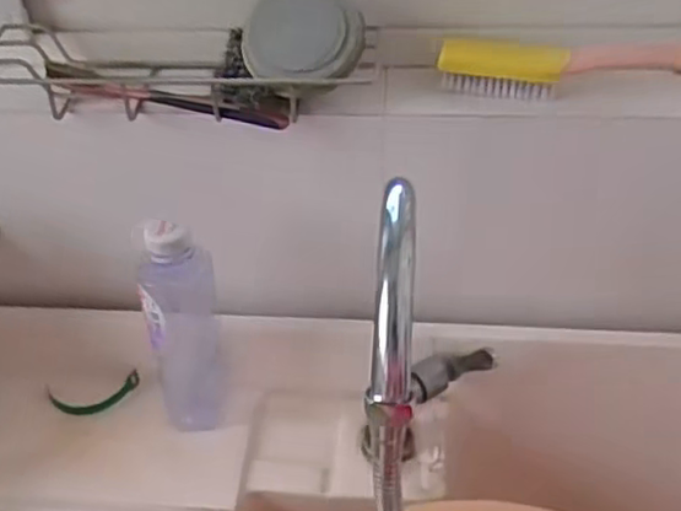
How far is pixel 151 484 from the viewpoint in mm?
642

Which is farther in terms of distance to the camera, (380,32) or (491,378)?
(491,378)

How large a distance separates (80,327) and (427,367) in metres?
0.307

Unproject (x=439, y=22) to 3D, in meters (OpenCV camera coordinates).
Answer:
(0.073, -0.171, 0.619)

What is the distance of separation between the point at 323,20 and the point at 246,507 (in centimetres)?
35.8

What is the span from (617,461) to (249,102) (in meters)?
0.444

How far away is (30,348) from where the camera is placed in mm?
706

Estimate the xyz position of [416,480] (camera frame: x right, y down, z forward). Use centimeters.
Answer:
(5.8, 17.2, 64.1)

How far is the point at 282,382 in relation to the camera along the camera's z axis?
0.763 m

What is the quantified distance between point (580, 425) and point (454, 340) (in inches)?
5.80

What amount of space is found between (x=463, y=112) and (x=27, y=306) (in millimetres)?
398

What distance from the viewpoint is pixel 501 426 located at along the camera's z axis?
74.3 cm

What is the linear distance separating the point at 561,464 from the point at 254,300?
0.312m

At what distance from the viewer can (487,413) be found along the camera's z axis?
742mm

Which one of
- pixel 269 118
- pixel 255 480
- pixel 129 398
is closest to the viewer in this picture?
pixel 269 118

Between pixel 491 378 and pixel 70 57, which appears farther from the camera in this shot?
pixel 491 378

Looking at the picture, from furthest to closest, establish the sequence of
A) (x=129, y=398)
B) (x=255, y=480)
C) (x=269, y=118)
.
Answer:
1. (x=129, y=398)
2. (x=255, y=480)
3. (x=269, y=118)

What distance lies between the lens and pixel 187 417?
2.204ft

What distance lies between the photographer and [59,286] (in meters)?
0.720

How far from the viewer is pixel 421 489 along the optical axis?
637 millimetres

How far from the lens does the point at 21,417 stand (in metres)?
0.689

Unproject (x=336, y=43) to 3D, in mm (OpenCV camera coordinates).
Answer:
(-3, -144, 567)

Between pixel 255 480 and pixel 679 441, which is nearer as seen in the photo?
pixel 255 480
